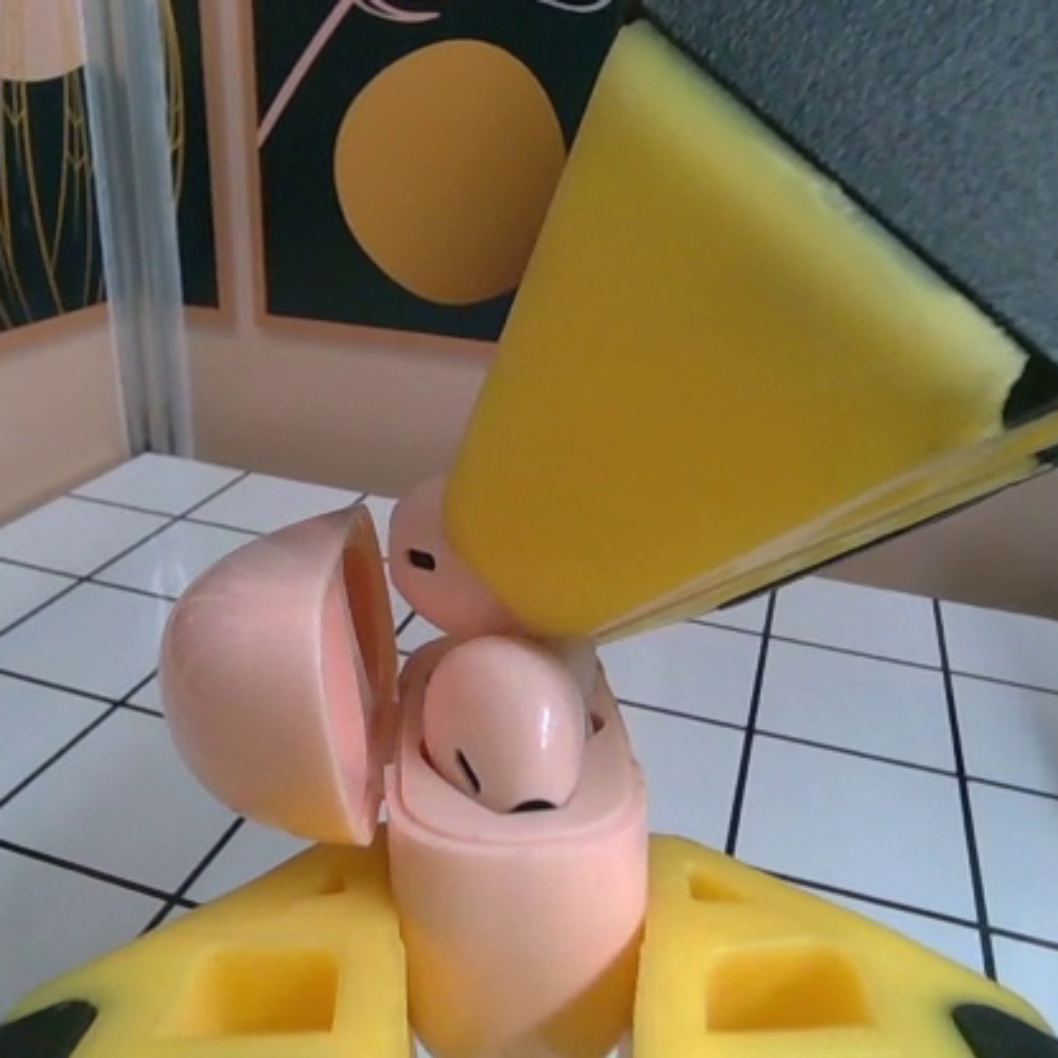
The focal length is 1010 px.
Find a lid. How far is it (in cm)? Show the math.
Pixel: (278, 639)
Edge pixels: (278, 532), (278, 827)
Apparent span = 827 - 532 = 295 px
Actual span ≈ 2.4 cm
Distance from the camera = focal length * actual span / apparent span = 1010 * 2.4 / 295 = 8.2 cm
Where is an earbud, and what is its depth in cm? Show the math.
Pixel: (504, 713)
Edge pixels: (504, 637), (504, 812)
Apparent span = 812 - 637 = 175 px
Actual span ≈ 1.3 cm
Distance from the camera = focal length * actual span / apparent span = 1010 * 1.3 / 175 = 7.5 cm
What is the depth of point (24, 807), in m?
0.429
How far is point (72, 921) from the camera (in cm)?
37.5
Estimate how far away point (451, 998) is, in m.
0.079
